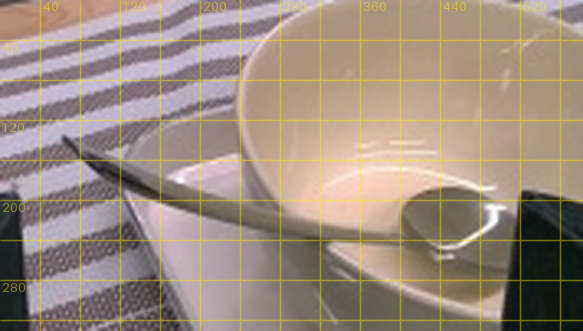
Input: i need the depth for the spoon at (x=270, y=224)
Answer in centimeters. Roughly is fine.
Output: 16 cm
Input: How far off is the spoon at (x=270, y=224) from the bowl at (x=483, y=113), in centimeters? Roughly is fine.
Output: 11 cm
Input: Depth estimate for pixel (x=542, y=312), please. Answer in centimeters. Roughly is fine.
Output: 10 cm
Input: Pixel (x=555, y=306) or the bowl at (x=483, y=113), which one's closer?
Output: pixel (x=555, y=306)
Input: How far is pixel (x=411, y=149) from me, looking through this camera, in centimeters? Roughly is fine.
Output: 25 cm
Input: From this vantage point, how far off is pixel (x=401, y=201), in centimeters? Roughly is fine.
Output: 25 cm
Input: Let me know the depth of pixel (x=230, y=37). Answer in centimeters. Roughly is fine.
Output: 32 cm
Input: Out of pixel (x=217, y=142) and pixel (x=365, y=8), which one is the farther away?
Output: pixel (x=217, y=142)
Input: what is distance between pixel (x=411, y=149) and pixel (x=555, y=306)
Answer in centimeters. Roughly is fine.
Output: 15 cm
